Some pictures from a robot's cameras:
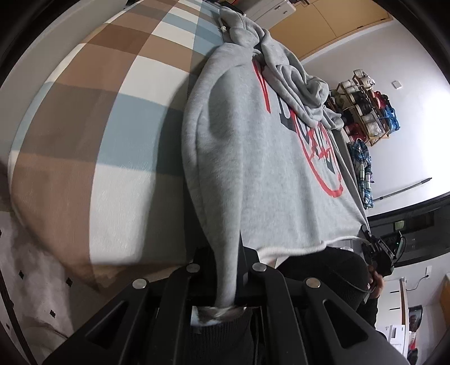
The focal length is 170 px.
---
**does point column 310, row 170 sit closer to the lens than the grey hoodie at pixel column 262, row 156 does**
no

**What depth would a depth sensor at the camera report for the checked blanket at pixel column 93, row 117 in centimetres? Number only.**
8.9

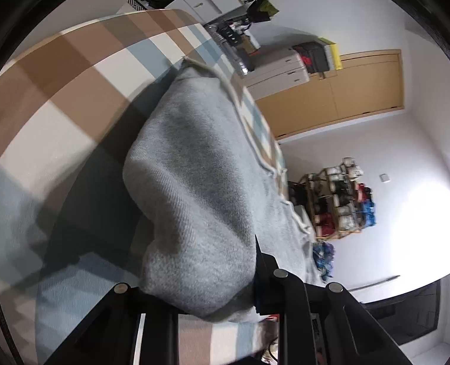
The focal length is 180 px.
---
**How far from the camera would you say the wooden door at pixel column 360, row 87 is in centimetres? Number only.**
159.0

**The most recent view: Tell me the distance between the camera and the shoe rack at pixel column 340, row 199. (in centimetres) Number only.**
134.7

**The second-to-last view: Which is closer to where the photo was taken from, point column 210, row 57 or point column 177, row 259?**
point column 177, row 259

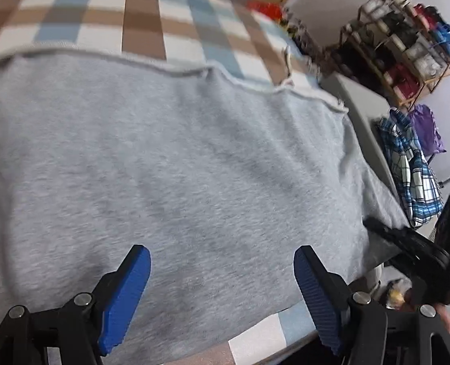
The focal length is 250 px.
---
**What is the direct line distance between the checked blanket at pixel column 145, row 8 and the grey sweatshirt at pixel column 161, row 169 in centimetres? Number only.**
30.4

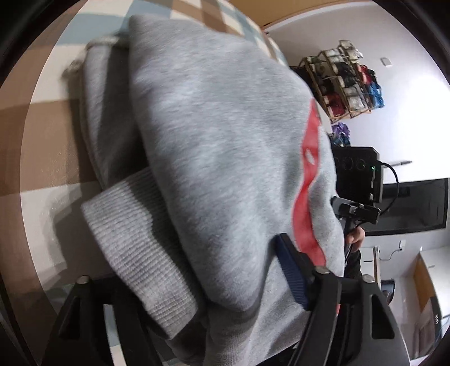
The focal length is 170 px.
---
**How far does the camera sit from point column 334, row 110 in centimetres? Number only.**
110.9

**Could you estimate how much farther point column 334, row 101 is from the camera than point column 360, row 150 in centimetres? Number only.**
85.8

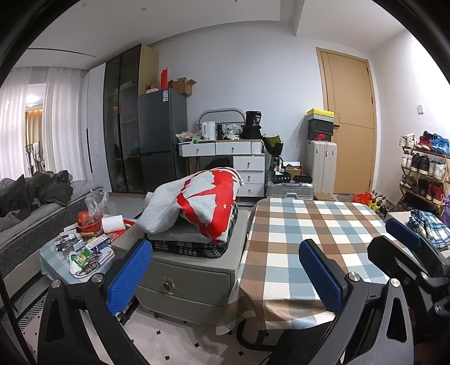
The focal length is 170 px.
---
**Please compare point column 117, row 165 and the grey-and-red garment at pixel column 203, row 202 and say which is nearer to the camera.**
grey-and-red garment at pixel column 203, row 202

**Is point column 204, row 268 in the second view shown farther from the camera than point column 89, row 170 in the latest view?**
no

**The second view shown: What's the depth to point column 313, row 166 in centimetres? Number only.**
211.1

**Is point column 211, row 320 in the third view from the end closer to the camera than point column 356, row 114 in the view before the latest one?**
yes

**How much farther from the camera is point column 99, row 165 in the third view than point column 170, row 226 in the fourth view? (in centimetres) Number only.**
10.6

